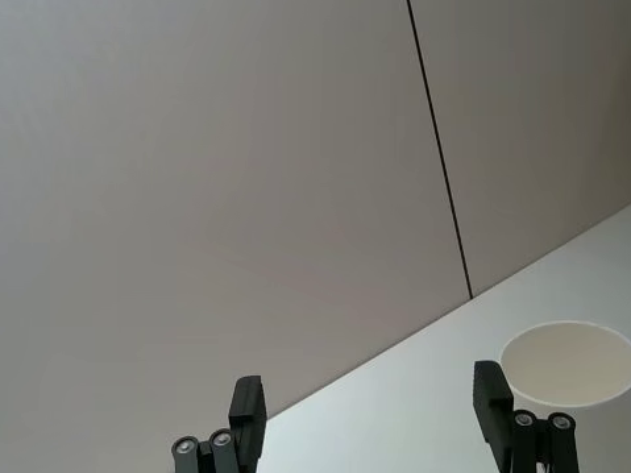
1. Estimate depth: the point at [493, 34]. [centimetres]
55.8 cm
2. Need the closer of the point at [329, 306] and the point at [74, 411] to the camera.
the point at [74, 411]
3. Estimate how far from the lens the point at [318, 38] is. [centimetres]
47.7 cm
4. distance camera the point at [162, 347]
[centimetres]
48.1 cm
